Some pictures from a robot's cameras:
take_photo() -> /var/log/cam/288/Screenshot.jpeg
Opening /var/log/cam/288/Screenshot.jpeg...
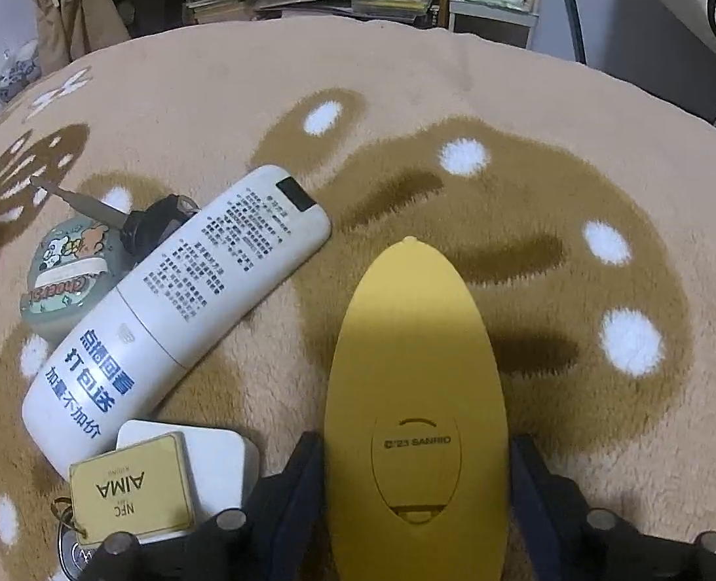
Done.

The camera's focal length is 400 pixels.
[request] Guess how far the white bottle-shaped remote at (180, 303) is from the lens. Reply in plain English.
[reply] The z-distance from the camera to the white bottle-shaped remote at (180, 303) is 119 mm.
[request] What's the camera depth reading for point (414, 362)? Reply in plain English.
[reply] The distance between the camera and point (414, 362) comes out to 116 mm.
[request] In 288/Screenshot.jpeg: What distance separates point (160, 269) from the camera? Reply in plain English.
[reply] From where the picture was taken, point (160, 269) is about 121 mm away.
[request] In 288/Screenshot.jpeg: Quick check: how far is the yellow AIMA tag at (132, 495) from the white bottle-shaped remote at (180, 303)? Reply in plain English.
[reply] The actual distance between the yellow AIMA tag at (132, 495) and the white bottle-shaped remote at (180, 303) is close to 60 mm.
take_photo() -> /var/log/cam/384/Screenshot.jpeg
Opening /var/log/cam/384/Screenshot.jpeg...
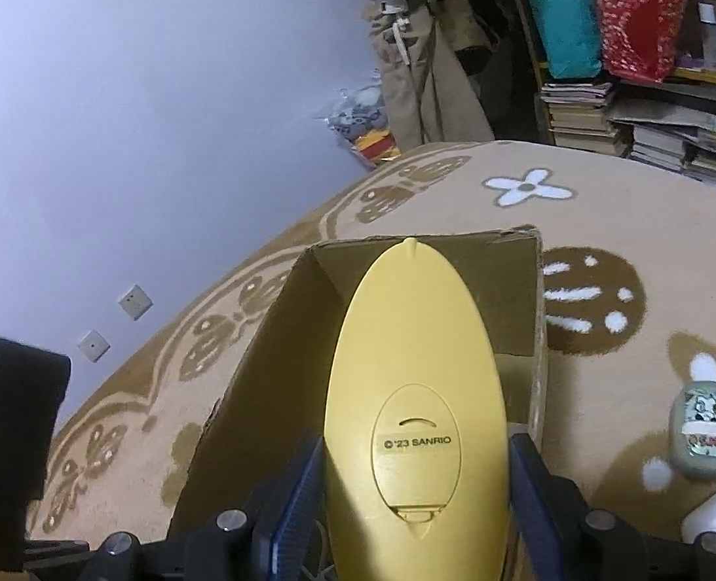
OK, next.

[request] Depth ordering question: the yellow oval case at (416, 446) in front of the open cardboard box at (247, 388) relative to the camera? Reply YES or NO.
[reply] YES.
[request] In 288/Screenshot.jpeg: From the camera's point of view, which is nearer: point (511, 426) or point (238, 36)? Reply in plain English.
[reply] The nearer to the camera, of point (511, 426) and point (238, 36), is point (511, 426).
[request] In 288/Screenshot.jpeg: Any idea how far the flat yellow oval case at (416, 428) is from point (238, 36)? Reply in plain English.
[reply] The 3D distance between the flat yellow oval case at (416, 428) and point (238, 36) comes to 337 mm.
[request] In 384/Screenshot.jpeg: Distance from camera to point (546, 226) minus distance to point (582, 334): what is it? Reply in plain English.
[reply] Along the optical axis, point (546, 226) is offset behind point (582, 334) by 95 mm.
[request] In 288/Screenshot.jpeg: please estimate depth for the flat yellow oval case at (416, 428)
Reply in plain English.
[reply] The flat yellow oval case at (416, 428) lies at roughly 105 mm from the camera.
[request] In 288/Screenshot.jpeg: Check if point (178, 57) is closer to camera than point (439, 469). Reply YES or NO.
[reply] NO.
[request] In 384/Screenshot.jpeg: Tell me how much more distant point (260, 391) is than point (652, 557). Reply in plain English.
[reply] The camera's distance to point (260, 391) is greater than its distance to point (652, 557) by 151 mm.
